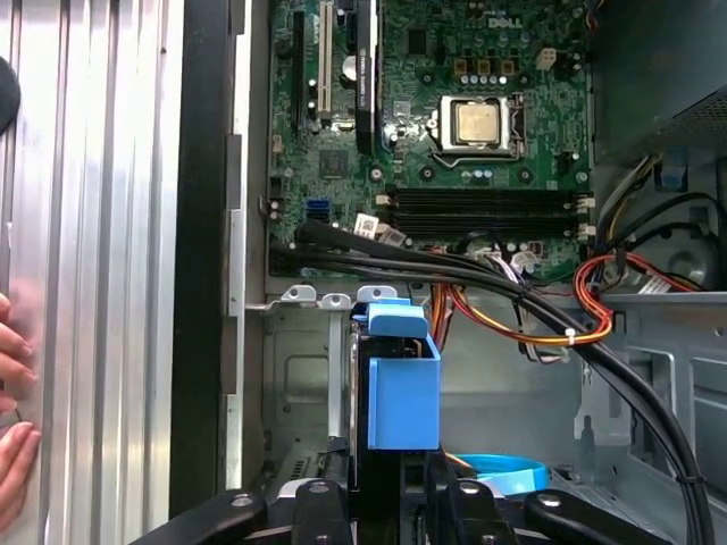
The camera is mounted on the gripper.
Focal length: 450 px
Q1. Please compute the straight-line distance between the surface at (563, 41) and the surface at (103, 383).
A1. 448mm.

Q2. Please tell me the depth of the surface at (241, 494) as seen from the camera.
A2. 105mm.

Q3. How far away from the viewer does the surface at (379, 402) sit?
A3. 121mm.

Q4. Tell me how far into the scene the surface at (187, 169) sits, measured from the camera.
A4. 180mm.

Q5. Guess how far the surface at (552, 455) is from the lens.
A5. 344mm.

